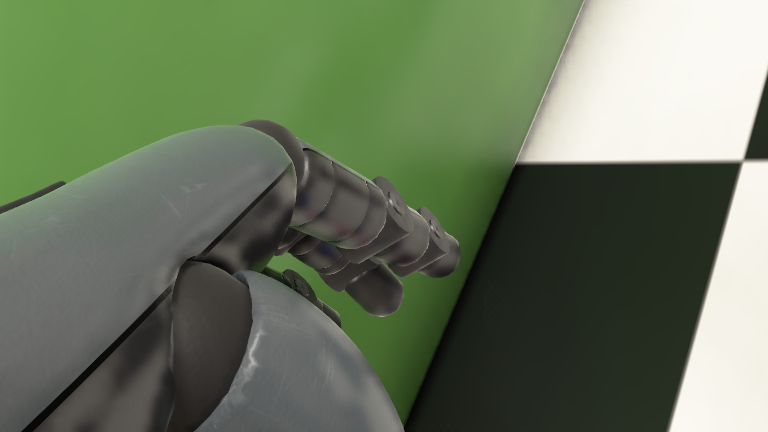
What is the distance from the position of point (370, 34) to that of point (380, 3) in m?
0.017

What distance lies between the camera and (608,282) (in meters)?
0.336

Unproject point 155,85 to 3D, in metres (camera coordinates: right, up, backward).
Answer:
(-0.083, 0.048, -0.248)

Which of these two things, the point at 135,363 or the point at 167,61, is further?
the point at 167,61

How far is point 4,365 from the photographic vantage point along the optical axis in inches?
2.39

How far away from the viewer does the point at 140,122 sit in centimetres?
24.5

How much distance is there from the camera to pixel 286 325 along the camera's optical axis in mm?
89

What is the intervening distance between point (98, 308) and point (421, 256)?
128 millimetres

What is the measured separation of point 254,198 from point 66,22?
0.156 meters

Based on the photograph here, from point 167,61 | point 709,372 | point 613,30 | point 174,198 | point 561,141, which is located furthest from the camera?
point 613,30

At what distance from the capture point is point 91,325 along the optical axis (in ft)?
0.226

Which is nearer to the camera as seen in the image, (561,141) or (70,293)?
(70,293)

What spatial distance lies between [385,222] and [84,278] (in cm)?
10.4

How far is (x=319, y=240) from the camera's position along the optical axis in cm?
19.8

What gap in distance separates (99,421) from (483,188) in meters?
0.340

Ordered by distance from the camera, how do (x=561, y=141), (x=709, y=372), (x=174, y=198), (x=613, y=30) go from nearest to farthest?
1. (x=174, y=198)
2. (x=709, y=372)
3. (x=561, y=141)
4. (x=613, y=30)

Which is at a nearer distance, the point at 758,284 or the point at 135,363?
the point at 135,363

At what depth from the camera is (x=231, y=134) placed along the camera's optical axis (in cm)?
12.1

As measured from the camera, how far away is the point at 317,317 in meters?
0.095

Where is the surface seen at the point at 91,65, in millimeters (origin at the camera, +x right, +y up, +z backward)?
(-100, 51, -231)

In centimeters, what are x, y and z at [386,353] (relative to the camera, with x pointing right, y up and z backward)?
(0.1, -6.9, -34.2)

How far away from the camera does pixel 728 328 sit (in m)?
0.289
